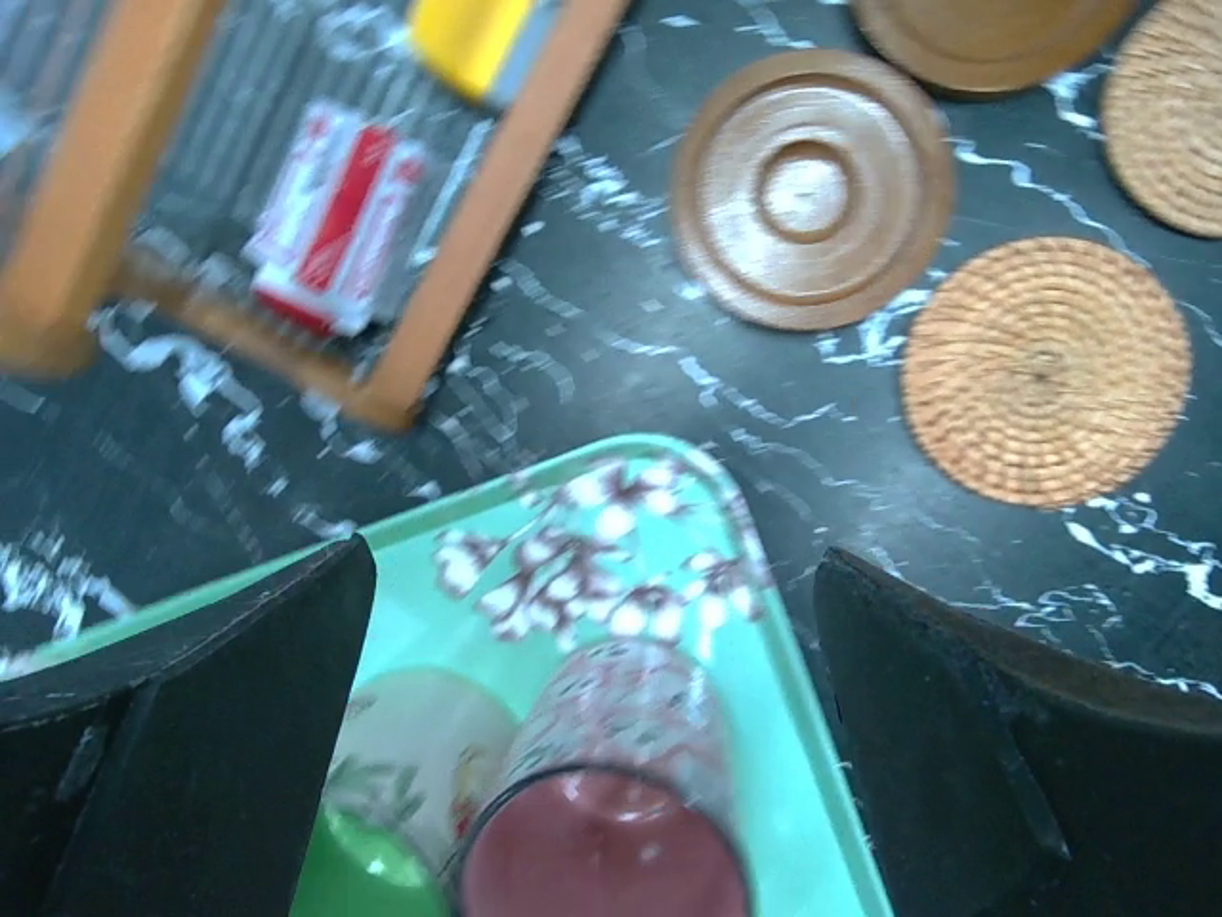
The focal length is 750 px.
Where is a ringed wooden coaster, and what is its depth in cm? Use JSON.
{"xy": [812, 191], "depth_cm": 29.7}
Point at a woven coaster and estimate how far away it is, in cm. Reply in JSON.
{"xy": [1051, 354], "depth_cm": 29.3}
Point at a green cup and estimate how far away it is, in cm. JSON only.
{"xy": [358, 874], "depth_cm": 32.6}
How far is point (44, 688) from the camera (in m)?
0.075
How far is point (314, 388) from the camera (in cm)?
29.3
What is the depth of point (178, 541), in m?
0.351
